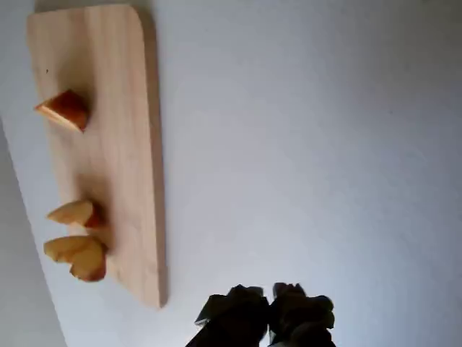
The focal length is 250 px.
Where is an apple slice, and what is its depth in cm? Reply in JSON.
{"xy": [66, 108], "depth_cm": 17.7}
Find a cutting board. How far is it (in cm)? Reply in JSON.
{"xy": [89, 50], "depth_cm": 16.5}
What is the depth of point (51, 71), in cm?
19.9
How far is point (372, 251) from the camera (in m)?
0.119
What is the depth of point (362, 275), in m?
0.126
